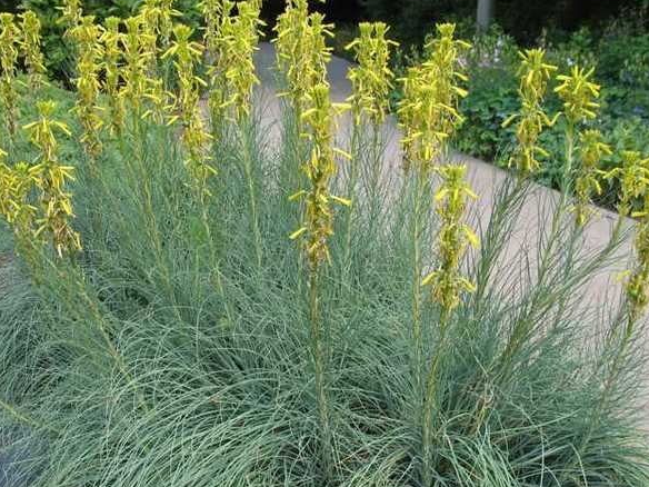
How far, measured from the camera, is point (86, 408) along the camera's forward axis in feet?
9.40

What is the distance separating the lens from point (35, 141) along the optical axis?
7.87 ft

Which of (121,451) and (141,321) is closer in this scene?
(121,451)

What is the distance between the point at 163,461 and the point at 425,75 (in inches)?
62.9

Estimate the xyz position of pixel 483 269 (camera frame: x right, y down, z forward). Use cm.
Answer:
(51, 8, 253)

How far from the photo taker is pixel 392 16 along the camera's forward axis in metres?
13.4

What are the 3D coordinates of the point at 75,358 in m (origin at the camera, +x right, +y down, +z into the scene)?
(-0.98, 0.45, 3.10)

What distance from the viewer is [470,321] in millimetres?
2677

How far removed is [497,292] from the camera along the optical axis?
309 centimetres

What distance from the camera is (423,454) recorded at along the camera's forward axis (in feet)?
8.03

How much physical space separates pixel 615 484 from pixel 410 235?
1.07 meters

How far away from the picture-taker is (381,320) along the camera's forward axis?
2911mm

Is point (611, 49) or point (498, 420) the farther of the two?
point (611, 49)

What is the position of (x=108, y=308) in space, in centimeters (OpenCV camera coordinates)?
(-94, 28, 343)

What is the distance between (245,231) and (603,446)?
1642 mm

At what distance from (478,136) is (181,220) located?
4206mm

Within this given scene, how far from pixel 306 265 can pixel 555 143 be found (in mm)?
4301

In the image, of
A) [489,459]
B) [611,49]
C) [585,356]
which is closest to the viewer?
[489,459]

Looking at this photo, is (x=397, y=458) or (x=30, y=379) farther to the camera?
(x=30, y=379)

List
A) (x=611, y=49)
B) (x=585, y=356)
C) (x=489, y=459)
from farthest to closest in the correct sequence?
(x=611, y=49), (x=585, y=356), (x=489, y=459)

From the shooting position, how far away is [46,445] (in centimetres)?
293

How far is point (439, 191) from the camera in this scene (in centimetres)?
198

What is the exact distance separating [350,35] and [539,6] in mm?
3742
